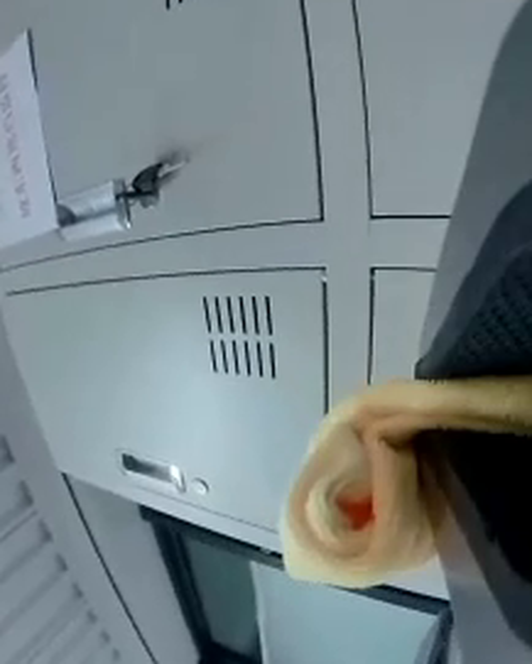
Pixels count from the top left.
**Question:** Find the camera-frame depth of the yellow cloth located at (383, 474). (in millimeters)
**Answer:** 90 millimetres.

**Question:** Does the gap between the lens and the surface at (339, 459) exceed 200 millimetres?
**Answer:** Nope.

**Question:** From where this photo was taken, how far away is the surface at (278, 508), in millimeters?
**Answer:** 338 millimetres.

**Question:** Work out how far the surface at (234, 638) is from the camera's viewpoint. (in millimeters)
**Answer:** 2172 millimetres.

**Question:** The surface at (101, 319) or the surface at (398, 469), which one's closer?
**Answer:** The surface at (398, 469).

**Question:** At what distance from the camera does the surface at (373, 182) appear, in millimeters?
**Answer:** 228 millimetres.

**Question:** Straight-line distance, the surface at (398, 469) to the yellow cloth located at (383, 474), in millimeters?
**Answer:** 4 millimetres.

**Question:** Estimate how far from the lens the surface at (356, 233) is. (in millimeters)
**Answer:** 241 millimetres.

